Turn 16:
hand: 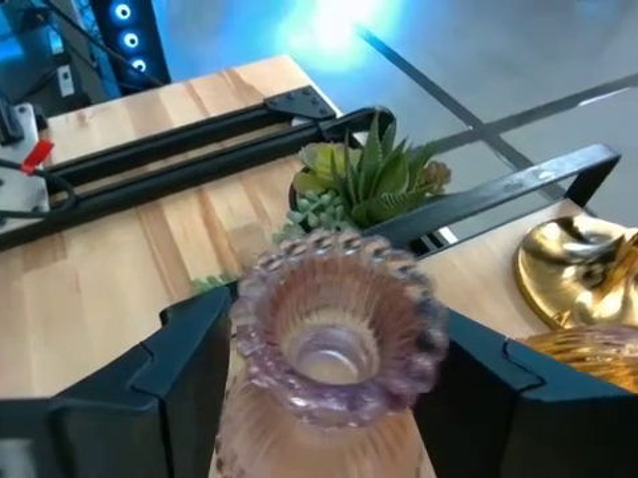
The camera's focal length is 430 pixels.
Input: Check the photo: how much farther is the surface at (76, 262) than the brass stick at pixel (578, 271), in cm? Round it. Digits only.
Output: 18
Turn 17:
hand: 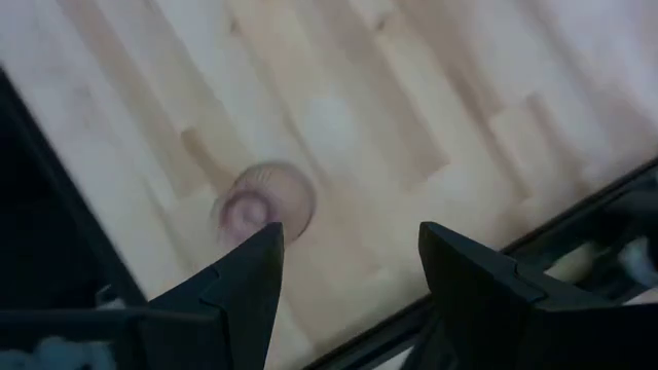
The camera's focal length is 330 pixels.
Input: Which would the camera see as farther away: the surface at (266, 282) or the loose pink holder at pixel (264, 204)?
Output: loose pink holder at pixel (264, 204)
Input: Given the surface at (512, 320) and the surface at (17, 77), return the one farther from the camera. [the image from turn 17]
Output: surface at (17, 77)
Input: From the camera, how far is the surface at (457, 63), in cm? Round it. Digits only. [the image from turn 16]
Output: 216
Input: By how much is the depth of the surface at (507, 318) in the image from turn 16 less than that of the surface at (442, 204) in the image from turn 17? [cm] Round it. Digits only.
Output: 9
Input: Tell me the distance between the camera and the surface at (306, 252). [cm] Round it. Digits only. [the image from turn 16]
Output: 9
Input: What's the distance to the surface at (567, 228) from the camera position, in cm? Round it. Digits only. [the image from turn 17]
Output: 25
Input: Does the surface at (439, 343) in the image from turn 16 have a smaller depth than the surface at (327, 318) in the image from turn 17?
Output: Yes
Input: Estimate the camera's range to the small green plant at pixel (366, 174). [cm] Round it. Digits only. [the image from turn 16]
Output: 30
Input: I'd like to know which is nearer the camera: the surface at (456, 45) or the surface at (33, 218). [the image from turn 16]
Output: surface at (33, 218)
